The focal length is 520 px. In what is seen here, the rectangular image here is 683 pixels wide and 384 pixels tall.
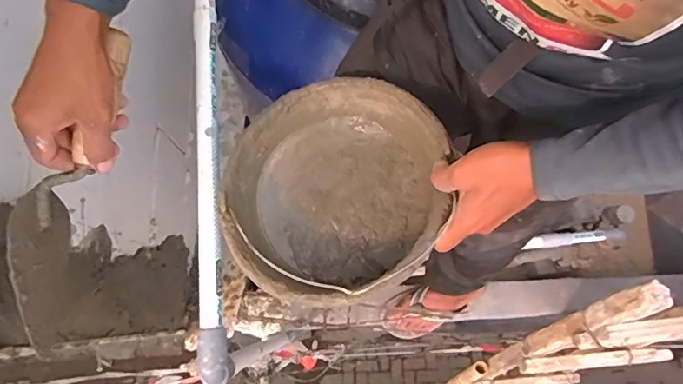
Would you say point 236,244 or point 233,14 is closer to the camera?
point 236,244

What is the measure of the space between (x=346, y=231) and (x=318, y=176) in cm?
7.4

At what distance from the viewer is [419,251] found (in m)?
0.49

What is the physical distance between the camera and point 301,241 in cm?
59.9

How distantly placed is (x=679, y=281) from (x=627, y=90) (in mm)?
1021

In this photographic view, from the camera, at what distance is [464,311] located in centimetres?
130.2

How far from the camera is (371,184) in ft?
2.00

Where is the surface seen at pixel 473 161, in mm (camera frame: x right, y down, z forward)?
(113, -27, 444)

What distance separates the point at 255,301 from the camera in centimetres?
130.9

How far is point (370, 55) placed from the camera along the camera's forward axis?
2.034 feet

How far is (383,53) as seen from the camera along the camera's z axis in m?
0.61

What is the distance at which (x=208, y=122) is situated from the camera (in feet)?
2.08

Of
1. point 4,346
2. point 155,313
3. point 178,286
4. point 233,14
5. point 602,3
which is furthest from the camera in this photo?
point 178,286

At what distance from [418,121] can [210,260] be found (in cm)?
28.3

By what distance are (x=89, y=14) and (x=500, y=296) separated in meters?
1.17

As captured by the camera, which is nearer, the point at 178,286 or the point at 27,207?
the point at 27,207

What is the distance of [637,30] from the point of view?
0.30 metres

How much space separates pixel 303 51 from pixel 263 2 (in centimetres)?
10.0

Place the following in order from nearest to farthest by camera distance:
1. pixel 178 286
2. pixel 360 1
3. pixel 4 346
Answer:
pixel 4 346
pixel 360 1
pixel 178 286

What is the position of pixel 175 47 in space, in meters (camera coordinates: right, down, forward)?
(-0.362, -0.315, 1.124)

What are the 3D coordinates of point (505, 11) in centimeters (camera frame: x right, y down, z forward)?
(13.3, -14.6, 41.8)

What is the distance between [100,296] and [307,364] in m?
1.02

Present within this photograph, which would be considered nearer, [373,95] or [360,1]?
[373,95]
